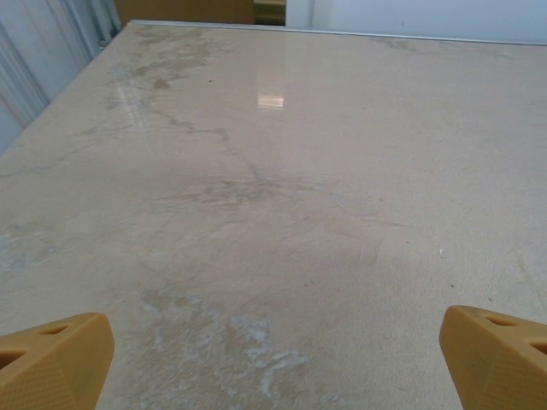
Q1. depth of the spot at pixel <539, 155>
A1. That's 25.1 centimetres.

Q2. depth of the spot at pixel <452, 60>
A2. That's 34.7 centimetres.

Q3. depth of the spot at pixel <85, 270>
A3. That's 19.2 centimetres.

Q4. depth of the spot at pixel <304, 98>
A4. That's 30.3 centimetres.

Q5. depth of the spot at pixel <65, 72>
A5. That's 37.6 centimetres.

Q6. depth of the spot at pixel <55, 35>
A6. That's 36.2 centimetres.

